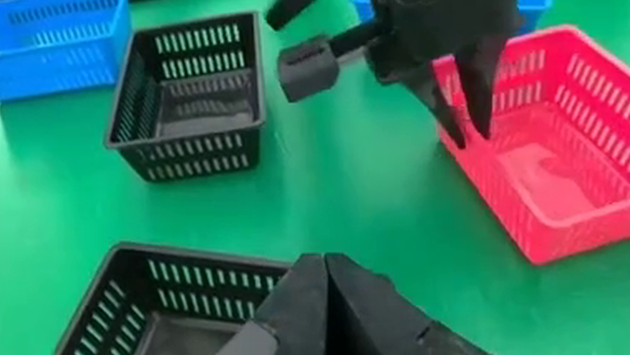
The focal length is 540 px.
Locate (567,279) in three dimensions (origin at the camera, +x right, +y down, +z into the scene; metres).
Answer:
(0.138, 0.056, 0.306)

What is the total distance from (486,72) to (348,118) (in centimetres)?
13.4

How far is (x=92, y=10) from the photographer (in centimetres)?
52.4

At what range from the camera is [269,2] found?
1.830 feet

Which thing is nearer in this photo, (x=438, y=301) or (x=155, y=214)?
(x=438, y=301)

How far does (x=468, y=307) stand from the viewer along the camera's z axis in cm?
29.9

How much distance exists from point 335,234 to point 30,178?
0.248 m

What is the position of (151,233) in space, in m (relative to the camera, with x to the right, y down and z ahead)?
(-0.110, 0.037, 0.355)

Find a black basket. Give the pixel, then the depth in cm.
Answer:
(158, 320), 30.3 cm

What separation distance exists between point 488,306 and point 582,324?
4.6 centimetres

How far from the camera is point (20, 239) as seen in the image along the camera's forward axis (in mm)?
361

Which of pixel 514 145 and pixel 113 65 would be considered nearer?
pixel 514 145

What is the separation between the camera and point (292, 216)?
0.355m

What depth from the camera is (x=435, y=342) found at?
0.070 meters

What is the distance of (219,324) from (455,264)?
139mm

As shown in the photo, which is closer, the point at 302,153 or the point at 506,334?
the point at 506,334

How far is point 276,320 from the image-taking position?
0.242ft

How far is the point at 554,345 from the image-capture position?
0.280 m
